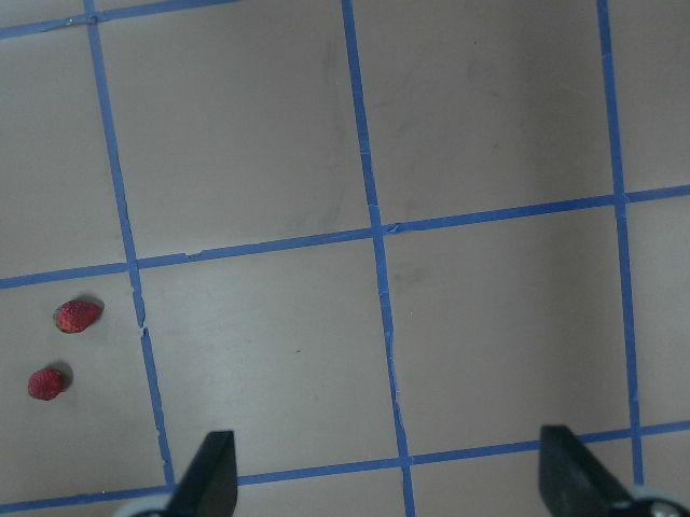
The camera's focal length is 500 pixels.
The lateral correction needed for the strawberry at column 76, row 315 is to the left.
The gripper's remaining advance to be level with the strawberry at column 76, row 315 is 0.310 meters.
